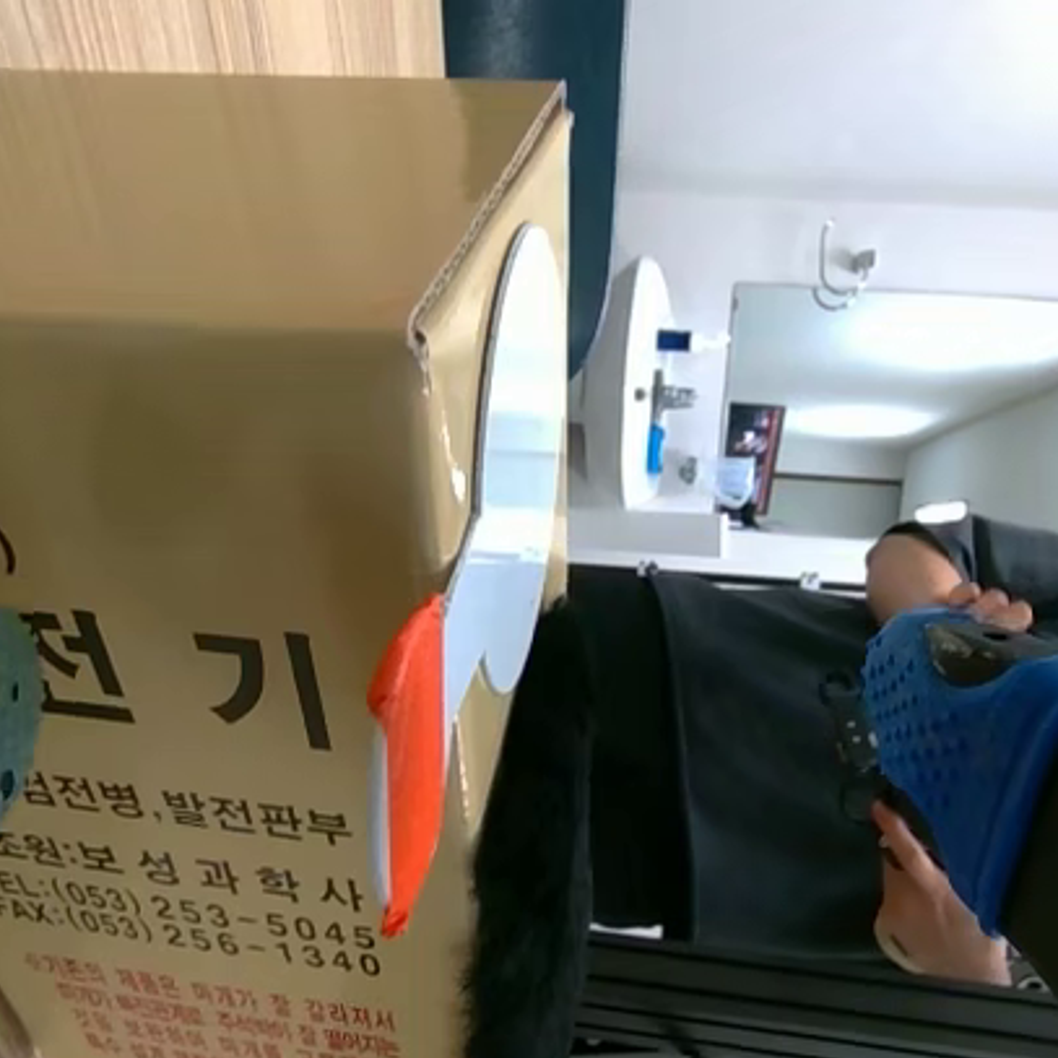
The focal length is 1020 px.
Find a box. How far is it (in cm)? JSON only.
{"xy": [102, 352], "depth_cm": 10.2}
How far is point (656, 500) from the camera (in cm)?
252.3
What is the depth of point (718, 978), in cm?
78.8
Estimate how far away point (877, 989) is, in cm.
76.9
